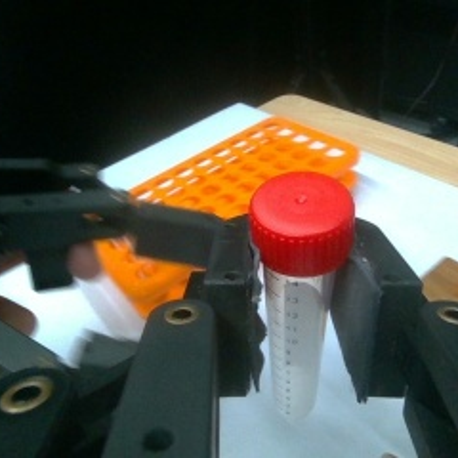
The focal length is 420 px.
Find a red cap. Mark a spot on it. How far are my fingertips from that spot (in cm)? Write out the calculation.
Where the fingertips would meet: at (285, 252), depth ≈ 11.2 cm
Red cap: at (302, 205), depth ≈ 7.7 cm
Ahead = object depth - fingertip depth = 7.7 - 11.2 = -3.5 cm
Right of the fingertips ≈ 0.0 cm
Down from the fingertips ≈ -1.1 cm
Straight-line distance = √(ahead² + right² + down²) = √((-3.5)² + 0.0² + (-1.1)²) = 3.7 cm
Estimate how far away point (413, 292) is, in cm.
7.1
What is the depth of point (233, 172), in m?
0.381
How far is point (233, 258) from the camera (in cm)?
7.7
